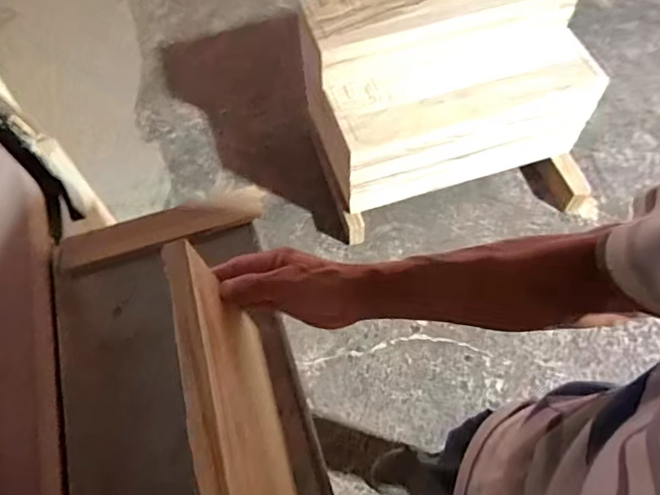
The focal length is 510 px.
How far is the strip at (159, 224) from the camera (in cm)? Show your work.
Endpoints: (54, 261), (267, 197)
True size ≈ 27.6 cm
Apparent size = √((267 − 54)² + (261 − 197)²) = 222 px
Depth = focal length × true size ÷ apparent size = 510 × 27.6 ÷ 222 = 63.4 cm
